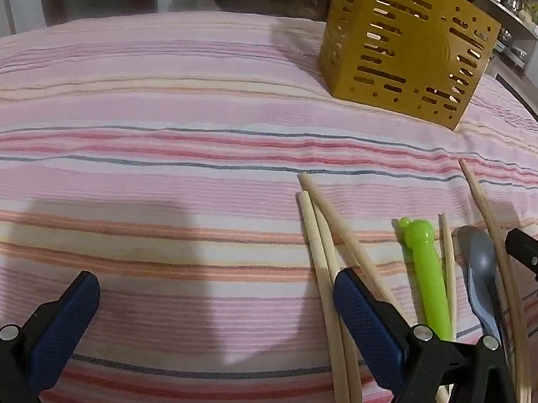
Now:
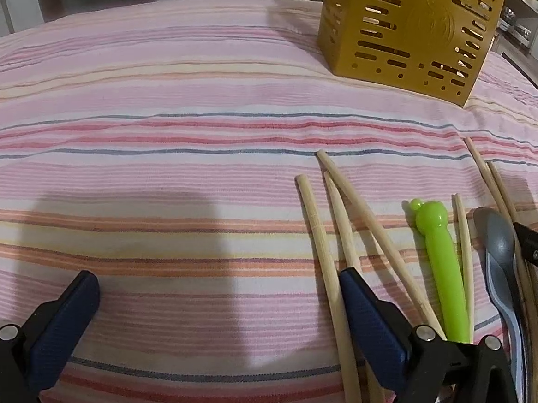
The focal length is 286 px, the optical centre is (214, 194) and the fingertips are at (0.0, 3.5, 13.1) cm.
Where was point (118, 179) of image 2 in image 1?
[130, 187]
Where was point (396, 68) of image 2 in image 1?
[392, 93]
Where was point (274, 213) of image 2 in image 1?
[276, 225]
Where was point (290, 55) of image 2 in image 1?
[293, 75]
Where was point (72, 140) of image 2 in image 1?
[83, 148]
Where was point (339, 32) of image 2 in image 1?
[340, 55]
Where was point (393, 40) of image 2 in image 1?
[391, 66]
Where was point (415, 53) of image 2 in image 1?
[411, 79]
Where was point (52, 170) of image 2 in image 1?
[64, 175]
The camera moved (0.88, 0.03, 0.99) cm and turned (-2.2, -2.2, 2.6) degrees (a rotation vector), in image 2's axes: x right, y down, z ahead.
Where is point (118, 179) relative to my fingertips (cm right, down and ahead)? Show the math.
Same point in image 1: (130, 187)
Lens distortion: small
Corrected for the turn = (130, 187) rotated by (2.2, 2.2, -2.6) degrees = (141, 180)
Disparity in x = 141 − 118 = 23 px
Pixels from centre = 141 − 214 = -73 px
Depth = (focal length × move right − pixels from centre × move ahead) ÷ disparity = (286 × 0.88 − (-73) × 0.99) ÷ 23 = (251.68 − (-72.27)) ÷ 23 = 323.95 ÷ 23 = 14.1 cm
Right of the camera ≈ -4.9 cm
Down from the camera ≈ -0.8 cm
From the fingertips = (right, down, depth) − fingertips = (-4.9, -0.8, 14.1) − (0.0, 3.5, 13.1) = (-4.9, -4.3, 1.0) cm
Between the fingers? no
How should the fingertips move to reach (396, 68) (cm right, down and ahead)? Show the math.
Same point in image 1: (392, 93)
Lens distortion: too large to triangulate
Depth ≈ 18.3 cm
Right of the camera ≈ 14.9 cm
Down from the camera ≈ -10.3 cm
From the fingertips = (right, down, depth) − fingertips = (14.9, -10.3, 18.3) − (0.0, 3.5, 13.1) = (14.9, -13.8, 5.2) cm
Between the fingers? no
